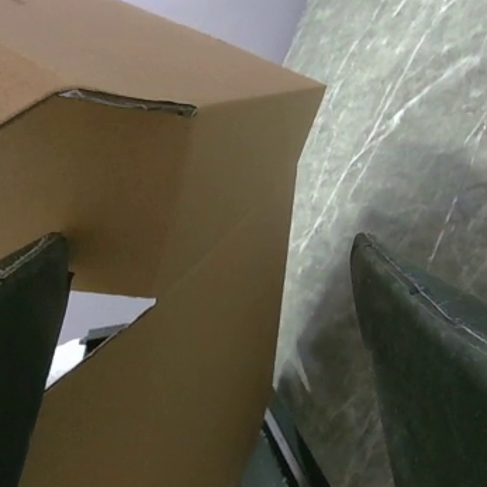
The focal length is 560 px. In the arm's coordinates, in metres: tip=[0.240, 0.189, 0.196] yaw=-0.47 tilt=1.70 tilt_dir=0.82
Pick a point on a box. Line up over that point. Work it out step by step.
Box: pixel (100, 124)
Going straight down, the gripper lands: right of the image
Offset right in the image: about 0.016 m (as if seen from straight overhead; perspective puts the point's pixel left of the landing spot)
Offset up in the image: about 0.011 m
Image right, in the arm's axes = (cos(yaw), sin(yaw)) = (cos(-0.47), sin(-0.47)) = (0.892, -0.453)
Image up, in the arm's axes = (-sin(yaw), cos(yaw)) = (0.453, 0.892)
Move = offset right * image right + offset up * image up = 0.016 * (0.892, -0.453) + 0.011 * (0.453, 0.892) = (0.019, 0.003) m
Target = tip + move = (0.240, 0.189) + (0.019, 0.003) = (0.259, 0.192) m
Length of the move = sqrt(0.019^2 + 0.003^2) = 0.019 m
Lined up before moving (within 0.02 m)? 0.019 < 0.02, so yes
